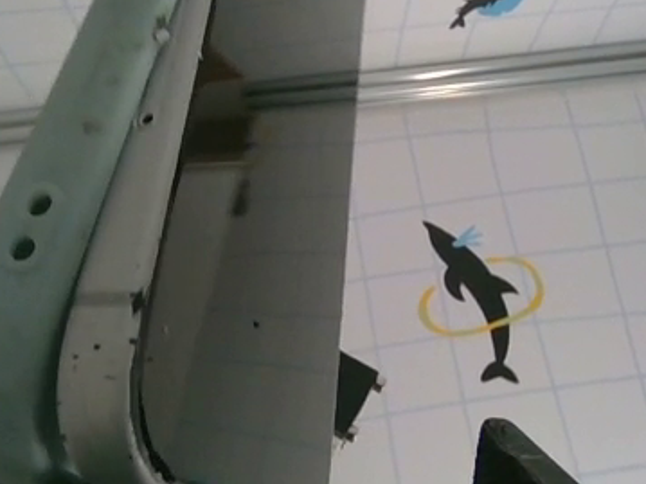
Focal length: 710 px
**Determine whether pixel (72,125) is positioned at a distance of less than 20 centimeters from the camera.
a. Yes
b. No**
a.

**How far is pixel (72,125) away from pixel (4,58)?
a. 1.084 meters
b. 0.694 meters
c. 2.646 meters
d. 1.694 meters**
b.

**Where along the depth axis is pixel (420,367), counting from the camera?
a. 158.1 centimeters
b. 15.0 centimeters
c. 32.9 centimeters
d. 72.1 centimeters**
d.

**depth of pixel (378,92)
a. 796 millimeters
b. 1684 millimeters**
a.

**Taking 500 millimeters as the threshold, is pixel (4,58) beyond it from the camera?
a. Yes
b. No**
a.

